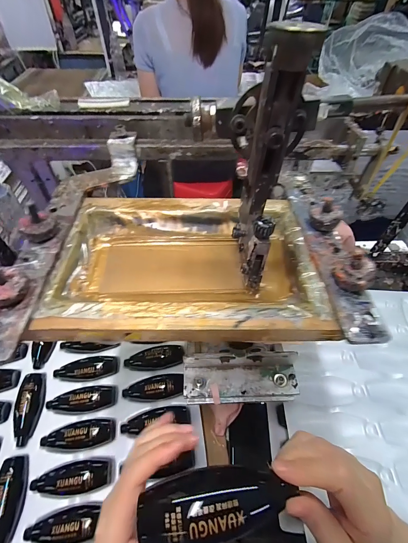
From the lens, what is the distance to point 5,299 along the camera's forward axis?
0.19m

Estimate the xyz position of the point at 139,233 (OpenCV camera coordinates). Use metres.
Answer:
(-0.070, -0.041, 0.287)

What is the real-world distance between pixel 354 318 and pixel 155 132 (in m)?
0.33

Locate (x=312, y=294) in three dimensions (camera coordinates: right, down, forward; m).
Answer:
(0.090, 0.019, 0.220)

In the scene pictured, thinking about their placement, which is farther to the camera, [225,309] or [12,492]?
[12,492]

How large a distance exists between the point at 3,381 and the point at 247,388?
1.463 ft

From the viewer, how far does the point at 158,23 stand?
911 millimetres

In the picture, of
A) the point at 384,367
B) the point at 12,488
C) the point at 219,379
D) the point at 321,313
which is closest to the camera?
the point at 321,313

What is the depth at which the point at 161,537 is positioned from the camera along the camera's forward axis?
0.496 feet

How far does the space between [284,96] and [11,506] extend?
0.55 meters

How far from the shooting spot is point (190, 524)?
0.15 metres

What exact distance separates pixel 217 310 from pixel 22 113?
0.36 m

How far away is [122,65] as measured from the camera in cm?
160.0

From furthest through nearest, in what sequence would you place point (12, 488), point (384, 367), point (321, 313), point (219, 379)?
point (384, 367) > point (12, 488) > point (219, 379) > point (321, 313)

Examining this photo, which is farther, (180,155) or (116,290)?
(180,155)

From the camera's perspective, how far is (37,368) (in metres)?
0.46

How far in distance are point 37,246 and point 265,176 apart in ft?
0.68

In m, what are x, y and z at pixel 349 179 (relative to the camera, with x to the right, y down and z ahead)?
(0.231, -0.146, 0.423)

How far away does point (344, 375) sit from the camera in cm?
41.6

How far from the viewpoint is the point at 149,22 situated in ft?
2.98

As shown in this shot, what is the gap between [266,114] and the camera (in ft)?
0.53

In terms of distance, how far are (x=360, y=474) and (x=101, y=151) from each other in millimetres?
393

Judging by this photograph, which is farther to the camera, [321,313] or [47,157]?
[47,157]
